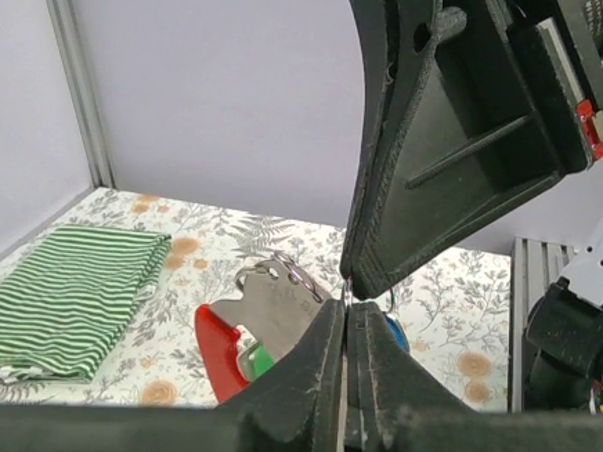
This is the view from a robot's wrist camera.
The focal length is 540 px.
> Which one is less deep in the scene, the point at (x=458, y=324) or the point at (x=165, y=141)?
The point at (x=458, y=324)
> Using depth, how far is the point at (x=468, y=43) from the point at (x=130, y=169) in inches?
Around 35.8 inches
> In this picture, how far from the camera is the point at (x=61, y=319) in inches?
Around 26.5 inches
> From where the camera sits, does the point at (x=422, y=347) lie nearer than the point at (x=274, y=108)? Return a boolean.
True
> Estimate depth: the point at (x=468, y=43). Give it in inches.
Around 6.7 inches
> how far is the point at (x=165, y=141) from the point at (x=274, y=108) in real life
Give it in inches.
Around 8.6 inches
